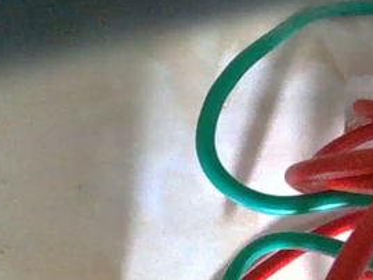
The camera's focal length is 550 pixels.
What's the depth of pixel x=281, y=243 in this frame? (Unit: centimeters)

9.5 centimetres

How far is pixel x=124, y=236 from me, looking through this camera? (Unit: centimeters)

9.7 centimetres

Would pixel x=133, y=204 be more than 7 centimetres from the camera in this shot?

yes

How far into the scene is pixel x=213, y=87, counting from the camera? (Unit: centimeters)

10.2 centimetres

